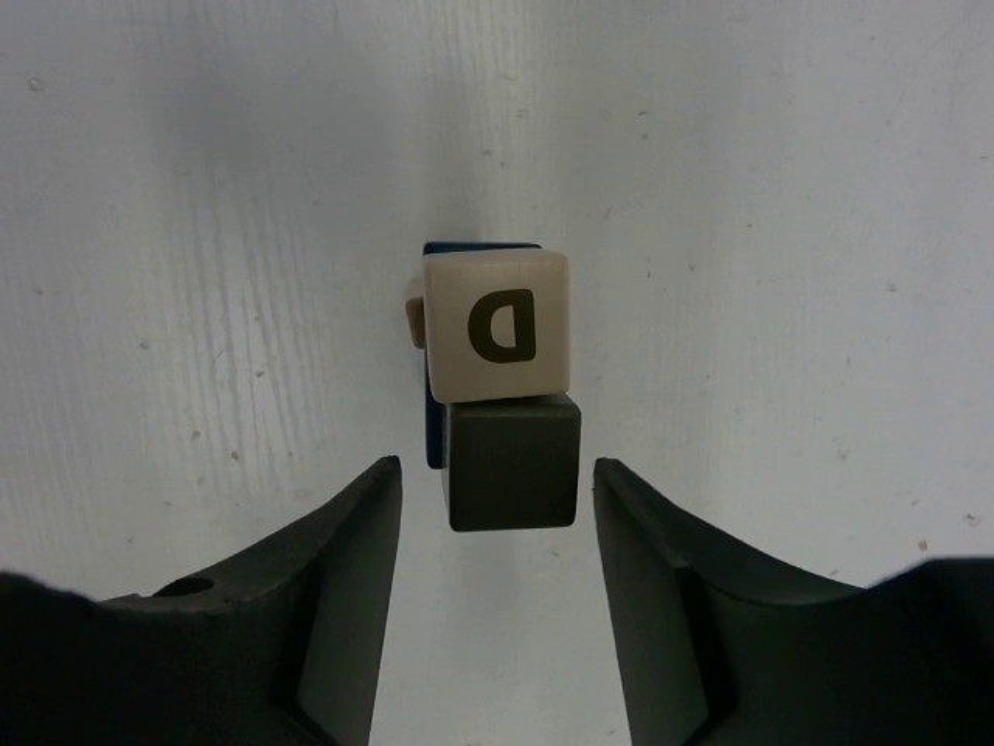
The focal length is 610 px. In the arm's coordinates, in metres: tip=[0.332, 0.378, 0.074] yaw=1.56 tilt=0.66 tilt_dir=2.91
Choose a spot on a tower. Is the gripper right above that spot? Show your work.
Tower: pixel (497, 373)
Going straight down, the gripper lands at: (503, 456)
Error right in the picture ≈ -0.003 m
Error up in the picture ≈ 0.023 m
Picture right, in the arm's axes = (cos(yaw), sin(yaw)) = (cos(1.56), sin(1.56)) = (0.011, 1.000)
Picture up, in the arm's axes = (-sin(yaw), cos(yaw)) = (-1.000, 0.011)
Move = error right × picture right + error up × picture up = -0.003 × (0.011, 1.000) + 0.023 × (-1.000, 0.011) = (-0.023, -0.003) m
Target = tip + move = (0.332, 0.378) + (-0.023, -0.003) = (0.309, 0.375) m
Length of the move = √((-0.023)² + (-0.003)²) = 0.023 m
Lined up (within 0.02 m)? 0.023 ≥ 0.02, so no
